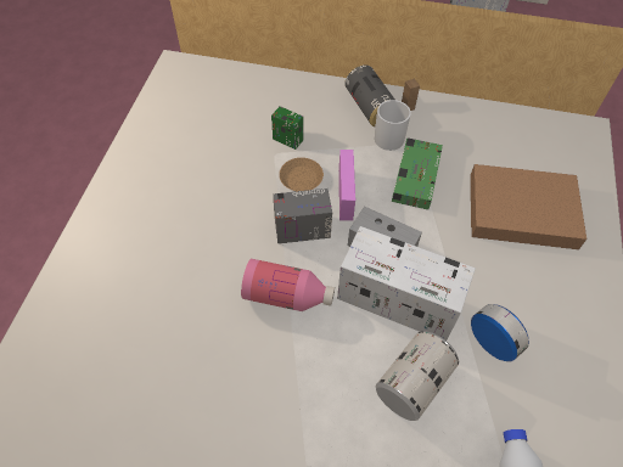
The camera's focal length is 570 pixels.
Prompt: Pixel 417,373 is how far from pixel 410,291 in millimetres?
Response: 116 mm

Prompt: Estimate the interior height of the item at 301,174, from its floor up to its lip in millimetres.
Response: 13 mm

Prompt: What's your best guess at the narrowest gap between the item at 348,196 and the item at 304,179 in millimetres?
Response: 29 mm

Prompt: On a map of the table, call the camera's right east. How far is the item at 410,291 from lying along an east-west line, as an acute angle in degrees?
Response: 24 degrees

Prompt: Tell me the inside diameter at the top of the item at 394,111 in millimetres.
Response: 57 mm

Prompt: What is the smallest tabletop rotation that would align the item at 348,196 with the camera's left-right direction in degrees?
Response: 90 degrees

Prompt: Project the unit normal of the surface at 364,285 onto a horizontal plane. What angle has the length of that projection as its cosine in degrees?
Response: 0 degrees

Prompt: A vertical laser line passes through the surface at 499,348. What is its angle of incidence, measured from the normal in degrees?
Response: 90 degrees

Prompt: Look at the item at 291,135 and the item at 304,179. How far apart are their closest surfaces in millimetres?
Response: 33 mm

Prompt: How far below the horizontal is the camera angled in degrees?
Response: 56 degrees

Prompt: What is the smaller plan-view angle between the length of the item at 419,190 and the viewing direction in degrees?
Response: 15 degrees

